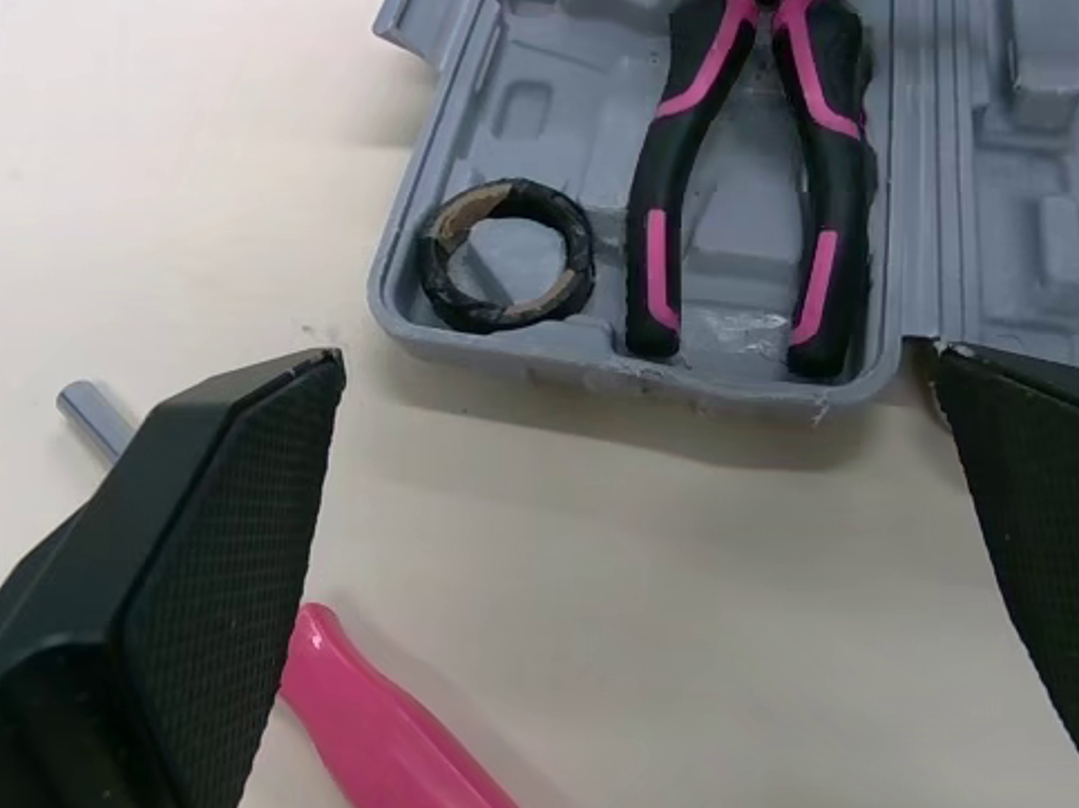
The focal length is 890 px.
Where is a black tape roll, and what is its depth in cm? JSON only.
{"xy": [526, 199], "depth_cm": 22.2}
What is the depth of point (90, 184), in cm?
27.3
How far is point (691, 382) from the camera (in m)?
0.185
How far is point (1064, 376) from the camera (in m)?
0.080
